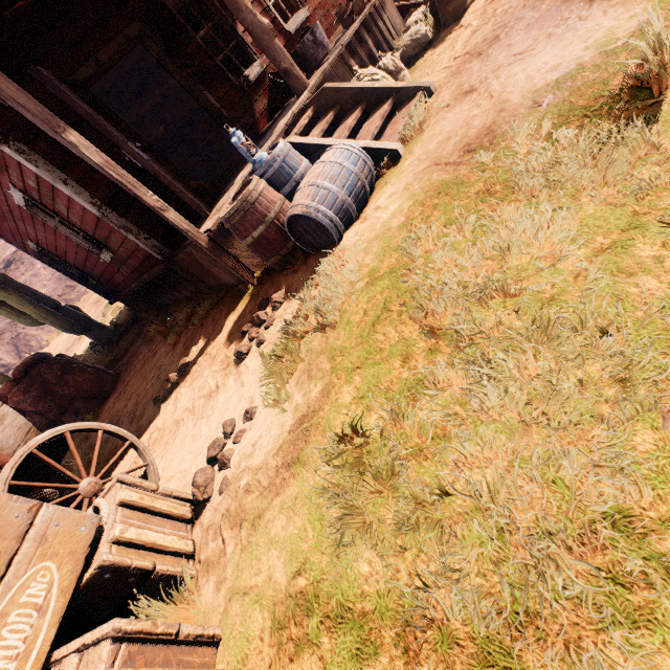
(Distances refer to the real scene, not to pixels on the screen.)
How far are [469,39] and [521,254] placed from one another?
451 centimetres

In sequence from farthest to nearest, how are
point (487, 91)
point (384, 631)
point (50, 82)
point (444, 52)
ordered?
point (444, 52) → point (50, 82) → point (487, 91) → point (384, 631)

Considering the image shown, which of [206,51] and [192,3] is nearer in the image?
[206,51]

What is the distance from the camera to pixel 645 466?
1161 millimetres

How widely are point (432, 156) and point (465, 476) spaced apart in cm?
278

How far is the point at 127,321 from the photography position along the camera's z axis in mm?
11203

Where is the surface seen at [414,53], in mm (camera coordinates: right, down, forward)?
(1373, -4884, 5820)

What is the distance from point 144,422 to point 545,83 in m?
5.50

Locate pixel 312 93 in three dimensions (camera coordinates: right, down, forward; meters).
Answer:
(-0.35, -3.71, 5.14)

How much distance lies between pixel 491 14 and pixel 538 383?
18.3 ft

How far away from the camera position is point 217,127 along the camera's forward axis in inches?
473

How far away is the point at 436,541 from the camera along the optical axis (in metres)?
1.32

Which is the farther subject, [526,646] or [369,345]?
[369,345]

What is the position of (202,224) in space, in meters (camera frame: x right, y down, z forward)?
(-1.87, -1.56, 4.73)

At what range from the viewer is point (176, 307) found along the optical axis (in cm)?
791

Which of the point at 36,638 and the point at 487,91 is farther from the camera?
the point at 487,91

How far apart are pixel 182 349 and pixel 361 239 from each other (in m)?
3.62

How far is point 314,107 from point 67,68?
3542mm

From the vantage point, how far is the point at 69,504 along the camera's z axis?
2.76m

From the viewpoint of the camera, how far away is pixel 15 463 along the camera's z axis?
2473mm

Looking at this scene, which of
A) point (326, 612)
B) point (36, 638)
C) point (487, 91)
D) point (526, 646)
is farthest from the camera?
point (487, 91)

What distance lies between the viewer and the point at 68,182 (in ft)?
15.5

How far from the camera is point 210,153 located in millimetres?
12078
